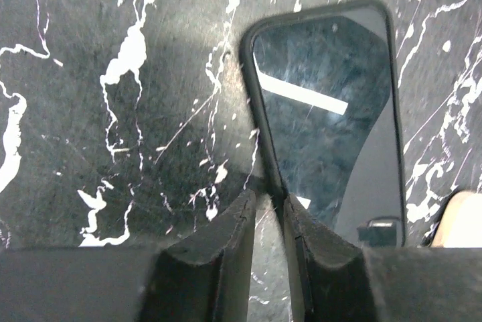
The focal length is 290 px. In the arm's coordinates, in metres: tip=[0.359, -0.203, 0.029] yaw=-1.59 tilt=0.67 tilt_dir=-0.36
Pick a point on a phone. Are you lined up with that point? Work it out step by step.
Phone: at (329, 134)
Where the gripper would land if lowered straight down: (262, 191)
Error right in the image: about 0.037 m
Error up in the image: about 0.031 m
Image right, in the arm's axes = (cos(yaw), sin(yaw)) = (cos(-1.59), sin(-1.59)) = (-0.019, -1.000)
Image up, in the arm's axes = (-sin(yaw), cos(yaw)) = (1.000, -0.019)
Move = error right * image right + error up * image up = 0.037 * (-0.019, -1.000) + 0.031 * (1.000, -0.019) = (0.030, -0.038) m
Target = tip + move = (0.359, -0.203) + (0.030, -0.038) = (0.389, -0.241) m
Length of the move = sqrt(0.030^2 + (-0.038)^2) = 0.048 m
Lined up (within 0.02 m)? 0.048 >= 0.02, so no
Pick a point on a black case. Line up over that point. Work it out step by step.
Black case: at (398, 134)
Where the gripper would land if lowered straight down: (262, 191)
Error right in the image: about 0.079 m
Error up in the image: about 0.030 m
Image right, in the arm's axes = (cos(yaw), sin(yaw)) = (cos(-1.59), sin(-1.59)) = (-0.019, -1.000)
Image up, in the arm's axes = (-sin(yaw), cos(yaw)) = (1.000, -0.019)
Move = error right * image right + error up * image up = 0.079 * (-0.019, -1.000) + 0.030 * (1.000, -0.019) = (0.028, -0.080) m
Target = tip + move = (0.359, -0.203) + (0.028, -0.080) = (0.387, -0.283) m
Length of the move = sqrt(0.028^2 + (-0.080)^2) = 0.085 m
Lined up before moving (within 0.02 m)? 0.085 >= 0.02, so no
